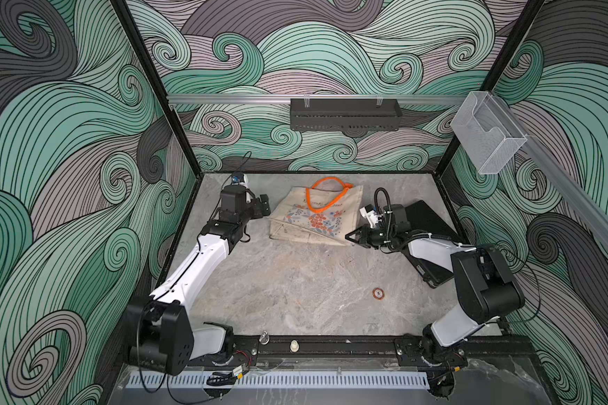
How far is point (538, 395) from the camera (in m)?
0.684
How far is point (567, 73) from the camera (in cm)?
66.8
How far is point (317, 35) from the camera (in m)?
0.821
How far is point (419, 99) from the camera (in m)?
0.971
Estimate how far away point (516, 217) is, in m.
0.828
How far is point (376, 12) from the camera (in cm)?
77.4
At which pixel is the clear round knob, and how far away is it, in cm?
(265, 339), 75.2 cm
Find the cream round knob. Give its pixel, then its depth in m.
(295, 346), 0.726 m
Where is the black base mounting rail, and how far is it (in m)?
(254, 348), 0.755 m
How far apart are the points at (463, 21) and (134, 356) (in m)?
1.168
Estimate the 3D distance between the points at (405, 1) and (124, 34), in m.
0.861
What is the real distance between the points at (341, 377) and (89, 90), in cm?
102.4
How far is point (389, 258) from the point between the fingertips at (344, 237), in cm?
19.8
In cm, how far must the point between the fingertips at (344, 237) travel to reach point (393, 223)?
20.6
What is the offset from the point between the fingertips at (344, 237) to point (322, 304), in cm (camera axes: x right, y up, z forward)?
-8.5, -21.2, -6.2
